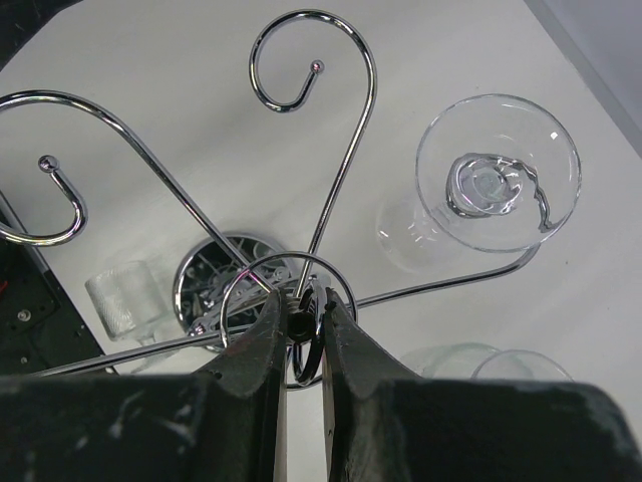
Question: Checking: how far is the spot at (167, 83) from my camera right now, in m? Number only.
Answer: 0.497

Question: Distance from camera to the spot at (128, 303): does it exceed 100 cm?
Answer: no

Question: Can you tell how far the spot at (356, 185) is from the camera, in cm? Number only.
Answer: 49.3

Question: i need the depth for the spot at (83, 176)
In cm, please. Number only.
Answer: 48.7

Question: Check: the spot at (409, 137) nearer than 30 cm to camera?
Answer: no

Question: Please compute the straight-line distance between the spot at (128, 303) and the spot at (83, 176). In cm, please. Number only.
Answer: 17.0

